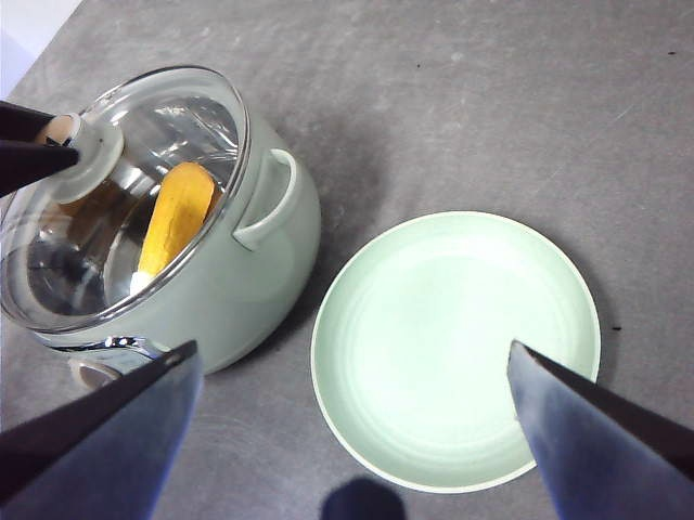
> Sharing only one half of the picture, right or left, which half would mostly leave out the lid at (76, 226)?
right
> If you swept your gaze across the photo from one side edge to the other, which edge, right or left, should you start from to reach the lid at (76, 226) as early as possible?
left
